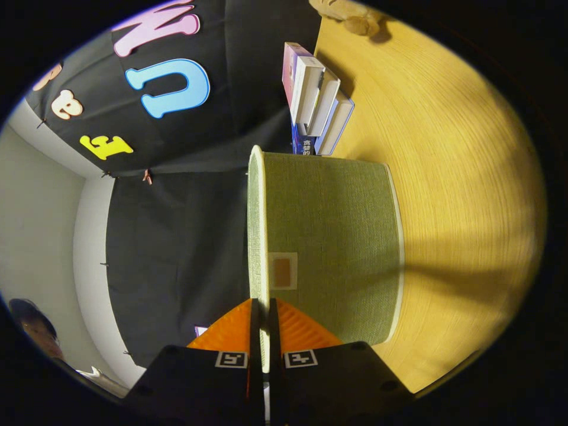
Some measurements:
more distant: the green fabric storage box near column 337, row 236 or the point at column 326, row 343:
the green fabric storage box near column 337, row 236
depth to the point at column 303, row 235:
179 millimetres
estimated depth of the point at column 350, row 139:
310 millimetres
